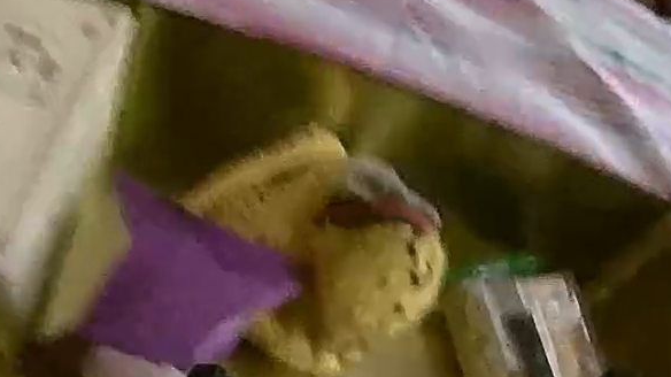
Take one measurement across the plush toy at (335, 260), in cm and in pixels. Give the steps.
Physical span ≈ 6.5 cm
Endpoints: (278, 144), (376, 342)
Span in the image = √((376 − 278)² + (342 − 144)²) = 221 px
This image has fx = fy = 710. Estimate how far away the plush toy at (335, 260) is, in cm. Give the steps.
Depth = focal length × physical span ÷ span in the image = 710 × 6.5 ÷ 221 = 20.9 cm
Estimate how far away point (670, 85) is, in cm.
43.0
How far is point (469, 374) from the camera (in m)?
0.223
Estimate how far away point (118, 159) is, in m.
0.225
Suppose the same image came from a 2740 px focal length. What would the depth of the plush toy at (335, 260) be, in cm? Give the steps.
Depth = focal length × physical span ÷ span in the image = 2740 × 6.5 ÷ 221 = 80.6 cm
